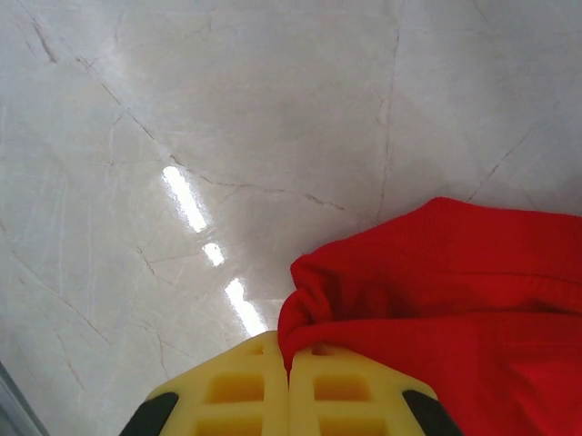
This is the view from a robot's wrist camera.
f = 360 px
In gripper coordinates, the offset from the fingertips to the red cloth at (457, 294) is 4.6 centimeters right, 1.1 centimeters up and 1.0 centimeters forward.
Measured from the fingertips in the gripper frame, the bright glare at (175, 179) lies 3.4 centimeters left, 3.6 centimeters up and 3.4 centimeters forward.
